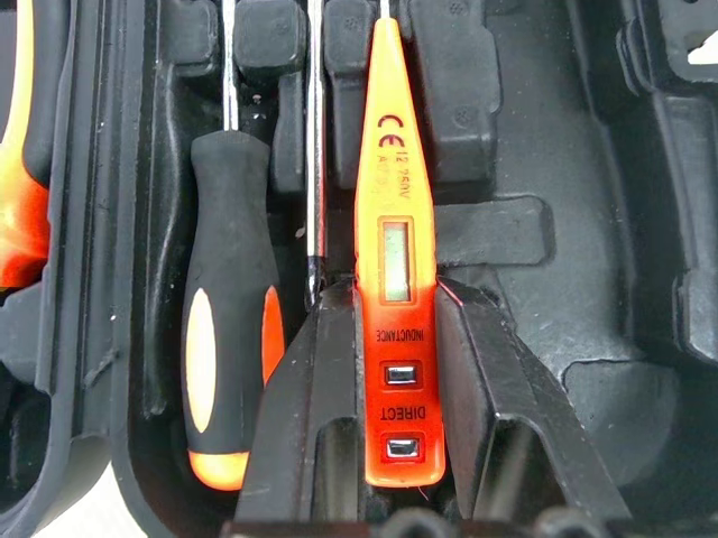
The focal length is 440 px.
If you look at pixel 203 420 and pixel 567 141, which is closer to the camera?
pixel 203 420

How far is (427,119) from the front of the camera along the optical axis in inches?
4.08

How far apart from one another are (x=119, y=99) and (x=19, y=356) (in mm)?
63

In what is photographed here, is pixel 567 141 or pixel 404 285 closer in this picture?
pixel 404 285

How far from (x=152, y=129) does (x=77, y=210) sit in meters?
0.025

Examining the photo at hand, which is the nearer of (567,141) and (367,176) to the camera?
(367,176)

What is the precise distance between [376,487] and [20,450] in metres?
0.080

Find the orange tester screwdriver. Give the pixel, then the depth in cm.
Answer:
(396, 258), 9.2 cm

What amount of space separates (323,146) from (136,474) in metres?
0.083

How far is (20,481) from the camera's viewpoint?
0.315 ft

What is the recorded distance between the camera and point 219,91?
11.3cm

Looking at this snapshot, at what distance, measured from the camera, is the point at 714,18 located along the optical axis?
3.89 inches

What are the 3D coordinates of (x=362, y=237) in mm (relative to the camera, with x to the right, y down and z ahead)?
(1, -7, 93)

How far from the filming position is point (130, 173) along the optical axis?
0.100m

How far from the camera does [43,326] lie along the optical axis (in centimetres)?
9.5

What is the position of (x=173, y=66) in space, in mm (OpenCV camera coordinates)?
(-46, -51, 110)

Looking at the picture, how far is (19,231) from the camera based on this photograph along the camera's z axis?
0.331 feet

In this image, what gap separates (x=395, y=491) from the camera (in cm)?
9.5
